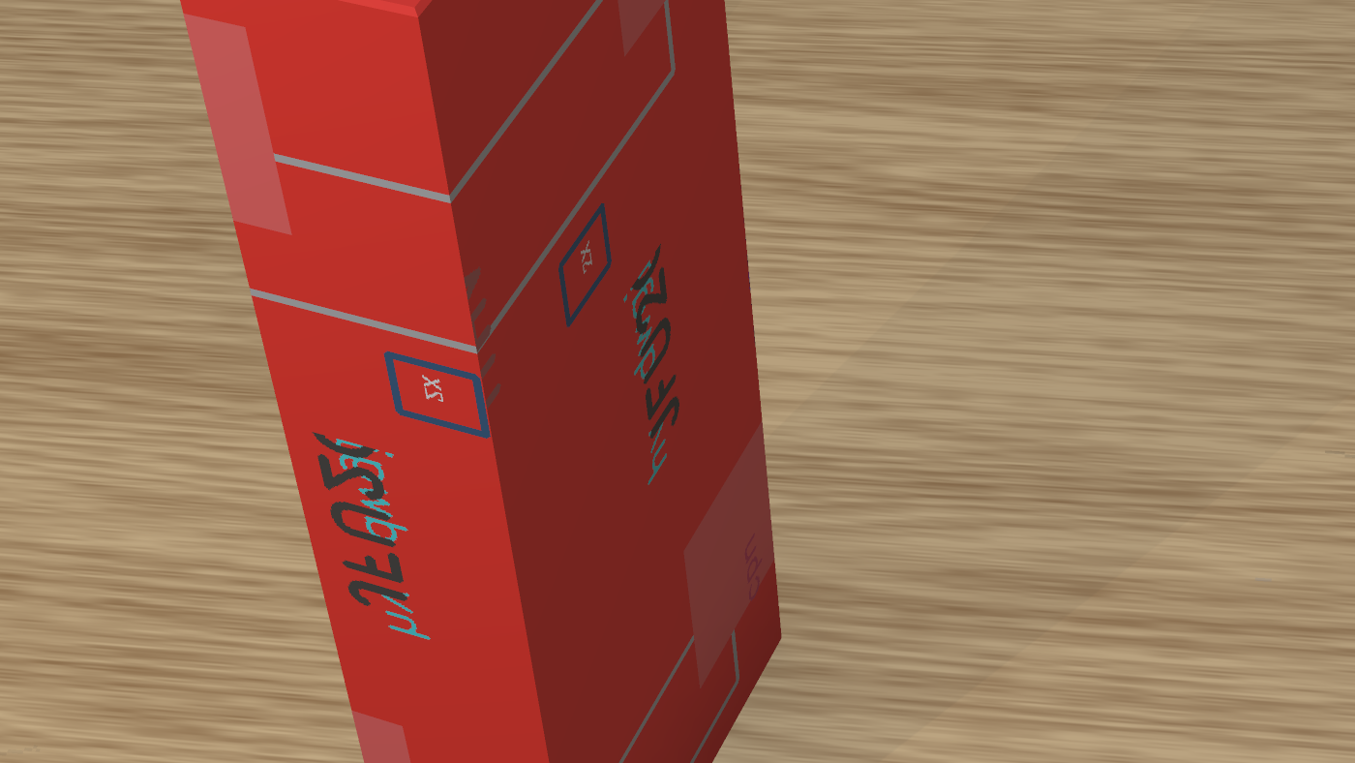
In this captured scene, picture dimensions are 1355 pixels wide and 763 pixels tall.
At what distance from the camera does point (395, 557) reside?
0.457 m

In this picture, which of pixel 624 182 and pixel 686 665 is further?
pixel 686 665

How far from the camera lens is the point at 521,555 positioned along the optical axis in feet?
1.465

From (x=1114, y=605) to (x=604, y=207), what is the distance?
0.557 feet

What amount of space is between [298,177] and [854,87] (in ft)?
0.980

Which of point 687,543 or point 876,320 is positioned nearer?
point 687,543

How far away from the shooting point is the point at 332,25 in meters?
0.384

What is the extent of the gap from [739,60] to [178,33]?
0.136 metres

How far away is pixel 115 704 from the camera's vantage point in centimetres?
57.3

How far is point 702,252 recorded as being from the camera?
0.485 metres

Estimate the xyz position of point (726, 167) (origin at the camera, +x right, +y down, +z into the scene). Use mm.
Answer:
(8, -34, 486)

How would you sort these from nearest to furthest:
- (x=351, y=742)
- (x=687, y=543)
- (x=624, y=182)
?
1. (x=624, y=182)
2. (x=687, y=543)
3. (x=351, y=742)

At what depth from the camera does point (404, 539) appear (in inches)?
17.82

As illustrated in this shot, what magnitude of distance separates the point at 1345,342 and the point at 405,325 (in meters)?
0.262

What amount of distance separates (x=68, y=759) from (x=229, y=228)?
5.90 inches

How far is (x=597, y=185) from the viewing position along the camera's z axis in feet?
1.445

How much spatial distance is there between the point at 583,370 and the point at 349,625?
0.192 feet

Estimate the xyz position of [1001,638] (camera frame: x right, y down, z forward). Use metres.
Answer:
(0.060, 0.048, 0.567)

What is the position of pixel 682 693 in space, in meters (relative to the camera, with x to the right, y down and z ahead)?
(0.001, 0.054, 0.526)

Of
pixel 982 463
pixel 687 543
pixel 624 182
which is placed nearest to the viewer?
pixel 624 182

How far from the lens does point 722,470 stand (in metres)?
0.518

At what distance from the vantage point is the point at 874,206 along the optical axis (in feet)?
2.160
